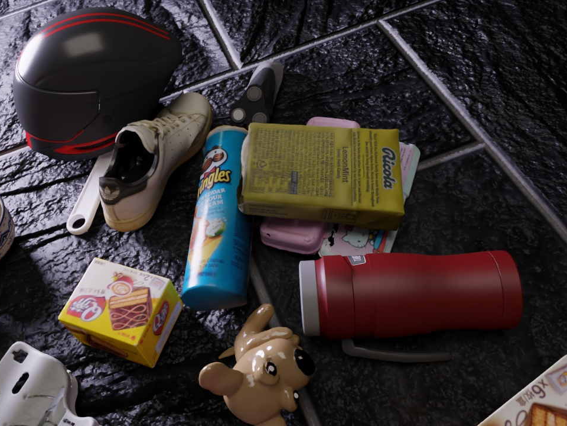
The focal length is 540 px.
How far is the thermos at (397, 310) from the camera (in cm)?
53.9
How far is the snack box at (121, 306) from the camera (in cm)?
60.4
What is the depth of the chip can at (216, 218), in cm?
64.4
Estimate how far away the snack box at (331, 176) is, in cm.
61.8
